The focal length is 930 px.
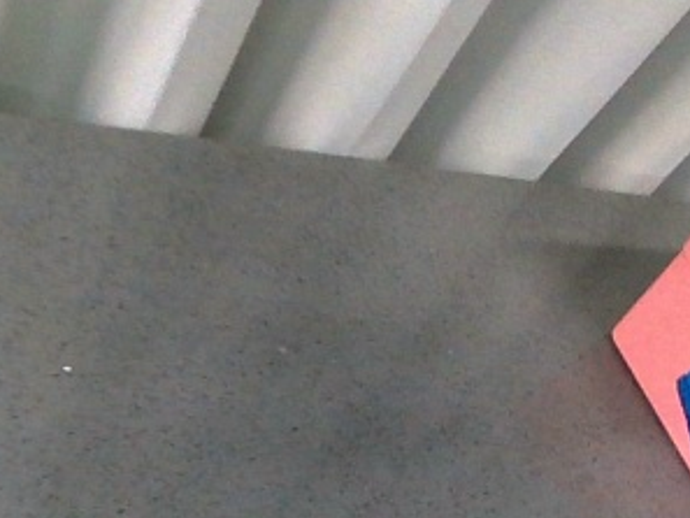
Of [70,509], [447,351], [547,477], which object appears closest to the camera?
[70,509]

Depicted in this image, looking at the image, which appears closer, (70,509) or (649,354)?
(70,509)

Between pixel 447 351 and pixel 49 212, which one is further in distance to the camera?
pixel 447 351

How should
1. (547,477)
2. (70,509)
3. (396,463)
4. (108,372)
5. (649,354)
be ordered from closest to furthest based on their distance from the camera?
(70,509) → (108,372) → (396,463) → (547,477) → (649,354)

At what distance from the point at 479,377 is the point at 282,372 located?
15.0 centimetres

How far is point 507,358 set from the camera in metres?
0.642

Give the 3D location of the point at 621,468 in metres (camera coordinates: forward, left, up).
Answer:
(0.613, -0.183, -0.139)

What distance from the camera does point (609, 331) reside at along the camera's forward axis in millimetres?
728

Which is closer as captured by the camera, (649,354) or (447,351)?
(447,351)

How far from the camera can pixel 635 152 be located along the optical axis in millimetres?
831

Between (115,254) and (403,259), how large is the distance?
0.219 m

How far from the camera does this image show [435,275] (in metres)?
0.673

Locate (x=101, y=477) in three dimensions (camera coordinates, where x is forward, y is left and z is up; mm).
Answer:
(423, 115, -103)

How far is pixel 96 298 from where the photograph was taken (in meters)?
0.503

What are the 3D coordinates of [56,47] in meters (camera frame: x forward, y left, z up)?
(0.582, 0.178, 0.130)

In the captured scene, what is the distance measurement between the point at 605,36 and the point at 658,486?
1.051 feet

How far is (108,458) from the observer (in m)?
0.432

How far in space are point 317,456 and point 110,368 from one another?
0.396 ft

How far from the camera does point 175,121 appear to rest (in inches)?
25.05

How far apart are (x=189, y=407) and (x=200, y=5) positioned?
0.236 m

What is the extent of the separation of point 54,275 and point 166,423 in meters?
0.107

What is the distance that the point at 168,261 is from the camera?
0.553m

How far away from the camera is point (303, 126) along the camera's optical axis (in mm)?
683
